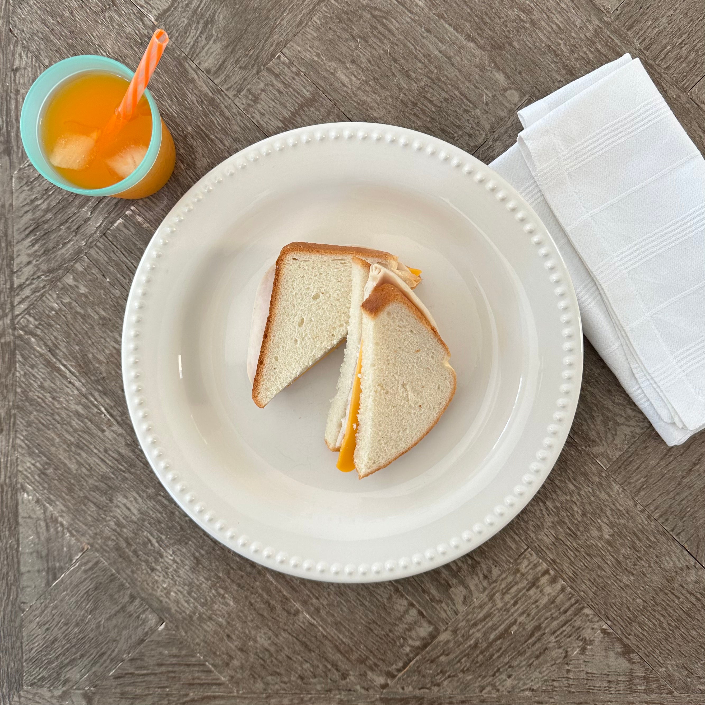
1. The white ceramic plate at pixel (285, 440) — how wide is it in reality (cm)? Tell me briefly.
26.5 cm wide.
2. camera to the teal plastic cup at pixel (35, 130) distance pls
Give it in cm. Tell me briefly.
About 38.1 cm.
3. teleop here, will the teal plastic cup at pixel (35, 130) fit between the pads at 3 cm open? Write 1 for yes and 0 for no.
0
4. Please report the distance between the lens and the white ceramic plate at pixel (285, 440). Give it in cm. Answer in a sentence.
The depth is 42.0 cm.
5. Determine the physical width of the orange striped straw at pixel (142, 75). Give it in cm. Tell me briefly.
Best guess: 0.8 cm.
